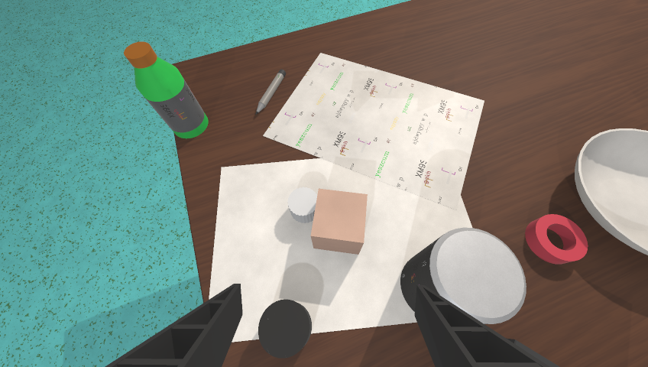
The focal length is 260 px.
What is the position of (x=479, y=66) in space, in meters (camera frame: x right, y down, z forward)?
(0.277, -0.207, 0.470)

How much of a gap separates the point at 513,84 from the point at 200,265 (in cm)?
55.8

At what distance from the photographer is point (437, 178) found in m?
0.370

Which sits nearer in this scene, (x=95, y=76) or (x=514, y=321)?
(x=514, y=321)

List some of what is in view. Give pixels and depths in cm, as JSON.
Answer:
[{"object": "marker", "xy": [270, 90], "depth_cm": 43.8}, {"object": "block", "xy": [339, 221], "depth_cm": 28.6}, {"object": "cylinder", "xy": [284, 328], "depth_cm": 26.0}, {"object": "bottle", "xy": [166, 91], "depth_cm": 33.3}, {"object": "can", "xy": [468, 274], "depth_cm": 20.8}, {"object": "cap", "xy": [302, 204], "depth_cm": 32.6}]

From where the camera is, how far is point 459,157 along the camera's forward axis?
1.264ft

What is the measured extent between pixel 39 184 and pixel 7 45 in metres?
1.109

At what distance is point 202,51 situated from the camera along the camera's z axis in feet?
4.820

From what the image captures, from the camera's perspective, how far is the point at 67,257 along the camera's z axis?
3.168 ft

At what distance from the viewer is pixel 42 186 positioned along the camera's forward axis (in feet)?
3.616

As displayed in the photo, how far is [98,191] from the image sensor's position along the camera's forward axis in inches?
42.73

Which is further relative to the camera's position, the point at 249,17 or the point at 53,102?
the point at 249,17

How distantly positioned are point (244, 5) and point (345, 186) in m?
1.791

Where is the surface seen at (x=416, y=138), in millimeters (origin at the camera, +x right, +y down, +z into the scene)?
(141, -69, 402)

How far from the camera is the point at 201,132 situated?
41.4 centimetres

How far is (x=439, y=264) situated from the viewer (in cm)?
21.2

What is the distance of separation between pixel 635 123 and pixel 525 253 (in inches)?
12.05
